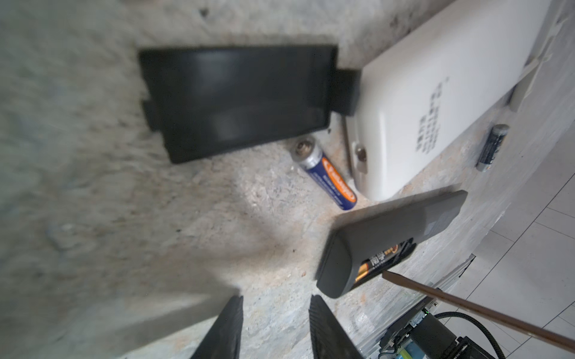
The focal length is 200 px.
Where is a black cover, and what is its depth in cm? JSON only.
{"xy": [237, 96], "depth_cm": 5.2}
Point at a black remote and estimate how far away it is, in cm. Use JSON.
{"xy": [404, 223], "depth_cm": 13.0}
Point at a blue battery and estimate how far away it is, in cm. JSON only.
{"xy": [323, 177], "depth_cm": 7.4}
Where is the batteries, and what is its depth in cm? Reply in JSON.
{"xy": [381, 259], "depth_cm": 12.2}
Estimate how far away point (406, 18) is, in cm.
7.3
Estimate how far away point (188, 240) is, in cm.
6.8
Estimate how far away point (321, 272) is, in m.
0.123
